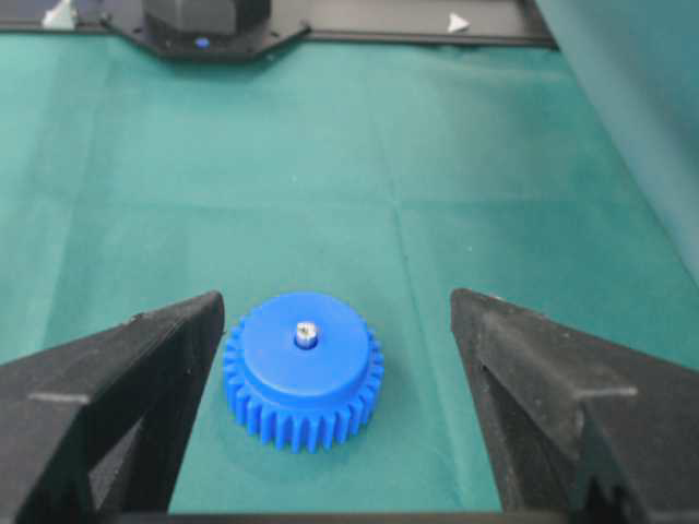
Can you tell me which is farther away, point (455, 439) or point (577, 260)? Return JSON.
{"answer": "point (577, 260)"}
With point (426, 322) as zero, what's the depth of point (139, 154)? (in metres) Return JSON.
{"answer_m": 0.089}
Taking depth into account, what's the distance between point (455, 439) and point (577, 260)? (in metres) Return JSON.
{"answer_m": 0.173}
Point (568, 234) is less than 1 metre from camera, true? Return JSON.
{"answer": true}
